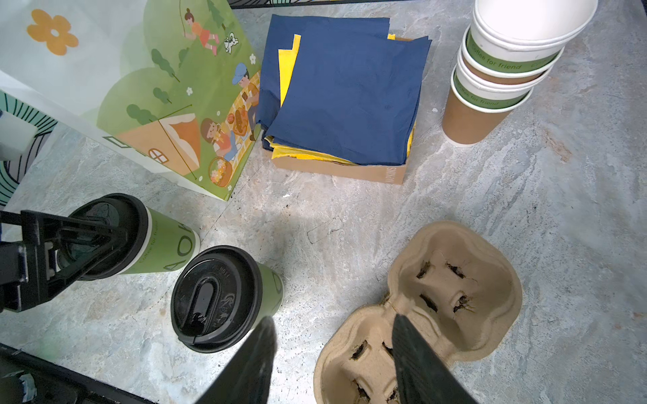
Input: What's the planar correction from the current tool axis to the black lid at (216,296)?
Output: left 101 mm, then down 76 mm
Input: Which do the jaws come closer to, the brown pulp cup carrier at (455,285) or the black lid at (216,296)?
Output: the black lid
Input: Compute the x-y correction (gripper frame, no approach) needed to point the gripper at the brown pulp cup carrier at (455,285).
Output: right 137 mm, then down 107 mm
